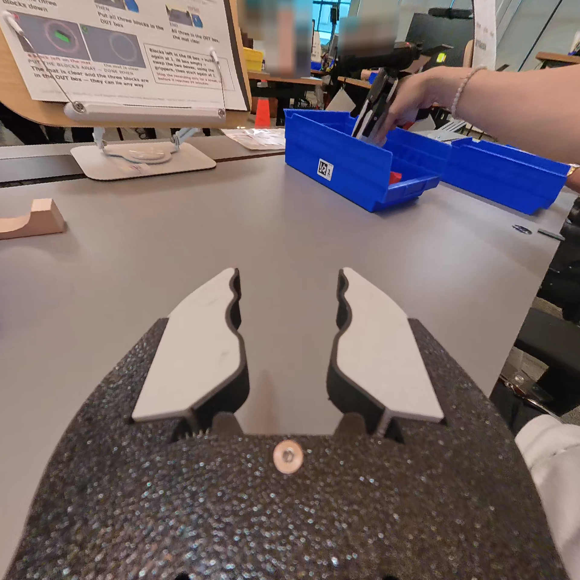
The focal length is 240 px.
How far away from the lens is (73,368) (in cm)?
18.4

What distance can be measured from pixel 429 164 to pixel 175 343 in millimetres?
621

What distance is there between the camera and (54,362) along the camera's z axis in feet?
0.606

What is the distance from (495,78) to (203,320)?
0.499 m

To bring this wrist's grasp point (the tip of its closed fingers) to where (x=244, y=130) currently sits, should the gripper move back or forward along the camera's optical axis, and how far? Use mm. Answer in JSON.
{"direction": "forward", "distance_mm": 593}

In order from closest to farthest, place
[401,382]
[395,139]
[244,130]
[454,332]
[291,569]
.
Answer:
[291,569] < [401,382] < [454,332] < [395,139] < [244,130]

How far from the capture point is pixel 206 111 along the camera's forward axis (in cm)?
38.4

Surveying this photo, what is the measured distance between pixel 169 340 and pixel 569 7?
7788 mm

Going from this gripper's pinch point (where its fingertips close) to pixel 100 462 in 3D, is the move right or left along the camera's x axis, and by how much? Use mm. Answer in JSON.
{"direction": "left", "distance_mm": 40}

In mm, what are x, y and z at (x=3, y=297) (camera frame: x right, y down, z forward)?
(-257, 7, 218)

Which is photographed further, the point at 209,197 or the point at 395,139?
the point at 395,139

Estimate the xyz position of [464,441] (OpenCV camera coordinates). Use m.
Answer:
(0.040, 0.034, 0.055)

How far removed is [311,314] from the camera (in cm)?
25.6

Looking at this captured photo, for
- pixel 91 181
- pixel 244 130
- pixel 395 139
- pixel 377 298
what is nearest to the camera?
pixel 377 298

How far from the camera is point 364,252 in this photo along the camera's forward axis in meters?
0.353

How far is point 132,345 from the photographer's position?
8.02 inches

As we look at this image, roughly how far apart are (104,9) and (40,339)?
0.409m

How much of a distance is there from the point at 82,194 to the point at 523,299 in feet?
2.090

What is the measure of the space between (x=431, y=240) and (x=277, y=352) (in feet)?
1.120

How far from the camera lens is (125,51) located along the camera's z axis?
326mm

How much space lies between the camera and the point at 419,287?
0.313m

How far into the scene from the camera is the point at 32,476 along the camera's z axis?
13.9 centimetres

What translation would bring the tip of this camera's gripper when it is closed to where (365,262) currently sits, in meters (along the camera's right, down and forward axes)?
(0.106, -0.027, 0.194)

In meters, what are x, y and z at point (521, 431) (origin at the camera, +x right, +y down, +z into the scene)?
(0.246, 0.150, 0.259)

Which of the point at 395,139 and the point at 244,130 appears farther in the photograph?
the point at 244,130

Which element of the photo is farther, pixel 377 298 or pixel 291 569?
pixel 377 298

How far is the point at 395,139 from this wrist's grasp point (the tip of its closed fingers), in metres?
0.578
